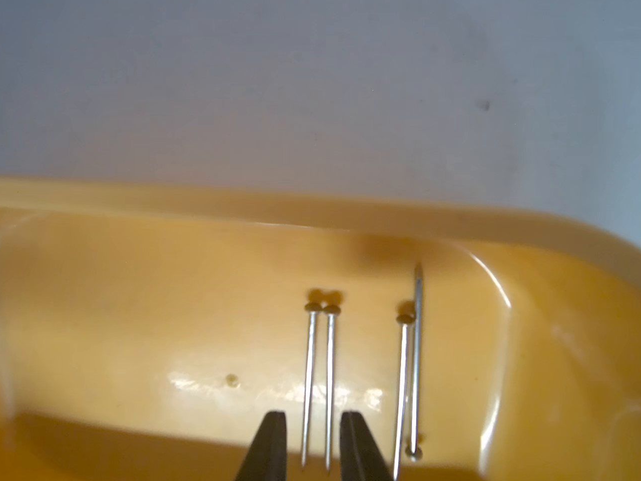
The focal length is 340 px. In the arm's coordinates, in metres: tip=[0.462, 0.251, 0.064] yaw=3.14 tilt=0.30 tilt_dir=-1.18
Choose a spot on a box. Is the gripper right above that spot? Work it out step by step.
Box: pixel (160, 330)
Where the gripper would land: (325, 351)
Gap right in the picture ≈ -0.070 m
Gap up in the picture ≈ 0.005 m
Picture right, in the arm's axes = (cos(yaw), sin(yaw)) = (cos(3.14), sin(3.14)) = (-1.000, 0.002)
Picture up, in the arm's axes = (-sin(yaw), cos(yaw)) = (-0.002, -1.000)
Move = gap right · picture right + gap up · picture up = -0.070 · (-1.000, 0.002) + 0.005 · (-0.002, -1.000) = (0.070, -0.005) m
New position = tip + move = (0.462, 0.251) + (0.070, -0.005) = (0.532, 0.246) m
Distance to move = √(0.070² + (-0.005)²) = 0.070 m
Lined up (within 0.02 m)? 0.070 ≥ 0.02, so no
